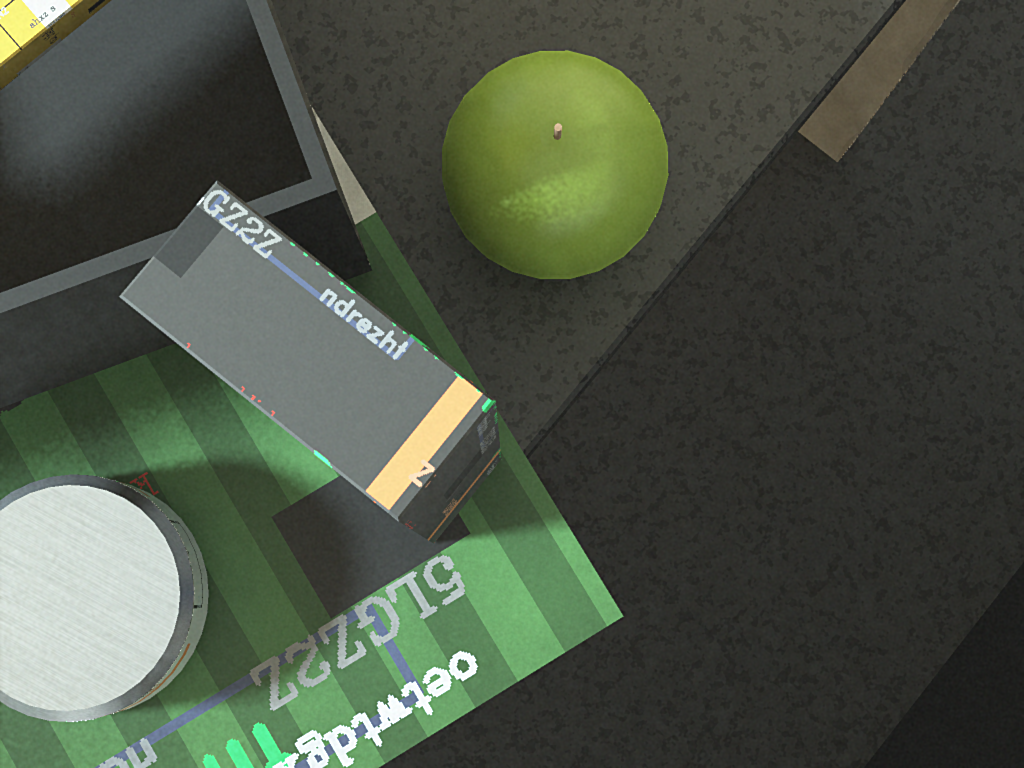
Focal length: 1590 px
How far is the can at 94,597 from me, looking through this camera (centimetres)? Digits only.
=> 54.5
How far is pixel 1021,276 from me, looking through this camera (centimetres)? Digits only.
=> 129.4
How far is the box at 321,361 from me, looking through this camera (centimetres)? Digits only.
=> 41.0
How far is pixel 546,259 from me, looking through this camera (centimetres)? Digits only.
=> 54.3
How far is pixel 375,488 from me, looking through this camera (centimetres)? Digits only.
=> 40.6
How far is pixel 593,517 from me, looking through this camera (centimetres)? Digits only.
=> 126.9
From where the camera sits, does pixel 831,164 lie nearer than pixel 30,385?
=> no
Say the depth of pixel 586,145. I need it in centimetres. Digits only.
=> 52.7
